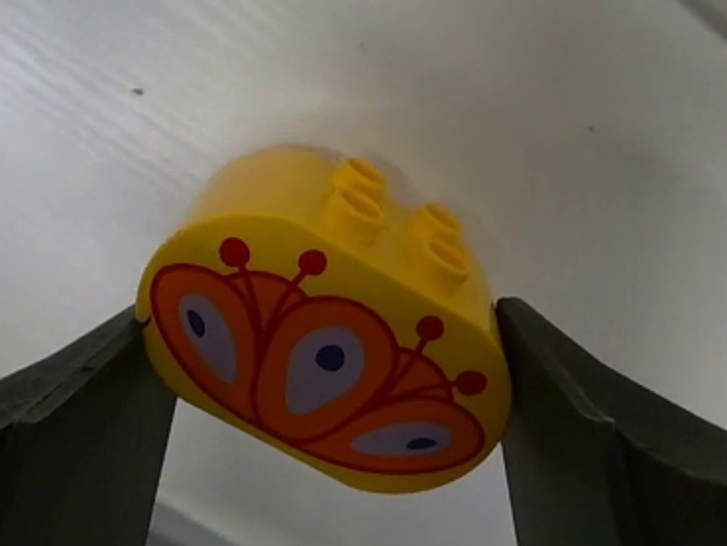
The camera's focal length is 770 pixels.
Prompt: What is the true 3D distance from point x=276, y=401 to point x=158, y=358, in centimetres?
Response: 2.1 centimetres

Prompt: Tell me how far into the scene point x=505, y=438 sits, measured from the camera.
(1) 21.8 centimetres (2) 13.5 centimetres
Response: 2

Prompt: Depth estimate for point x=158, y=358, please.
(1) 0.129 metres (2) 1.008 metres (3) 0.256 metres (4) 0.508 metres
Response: 1

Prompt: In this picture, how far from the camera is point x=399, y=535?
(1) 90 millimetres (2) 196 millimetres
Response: 2

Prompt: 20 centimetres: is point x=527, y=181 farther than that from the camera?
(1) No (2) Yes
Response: 1

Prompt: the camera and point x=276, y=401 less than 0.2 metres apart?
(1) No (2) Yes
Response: 2

